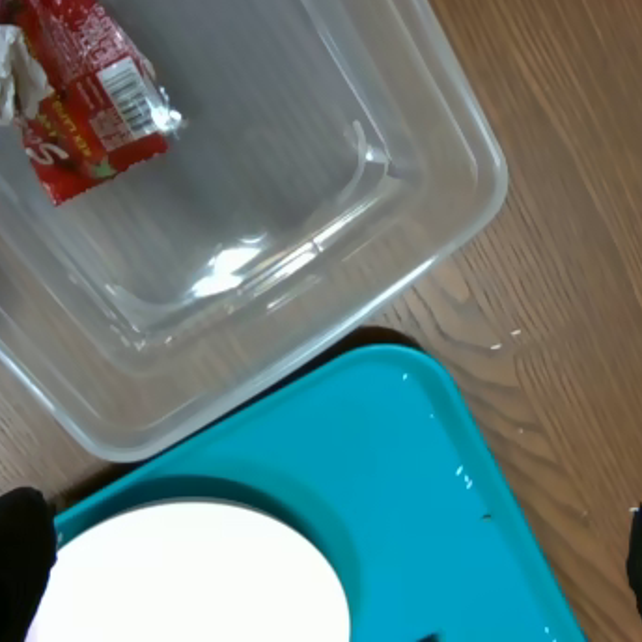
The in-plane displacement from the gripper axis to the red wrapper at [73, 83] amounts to 11.3 centimetres left and 4.6 centimetres up.
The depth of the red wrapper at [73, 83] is 25.4 centimetres.
